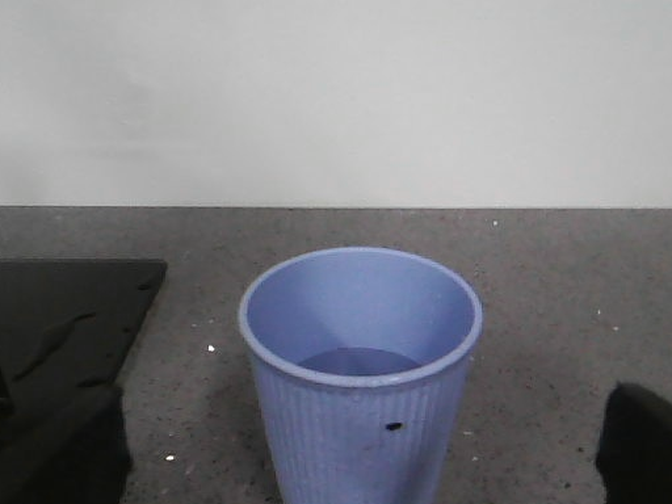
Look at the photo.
Q: Work out which of point 591,46 and point 442,362 is closer to the camera.
A: point 442,362
Q: Tell me the distance from the viewpoint to point 126,209.
A: ~535 millimeters
Q: Looking at this photo, what's the depth of point 387,322?
A: ~263 millimeters
Q: Where along the depth axis is point 343,360, counting from the camera?
A: ~266 millimeters
Q: How far back from the lens is point 274,24?
A: ~483 millimeters
Q: Please report the distance between the lens and point 324,25.
A: ~484 millimeters
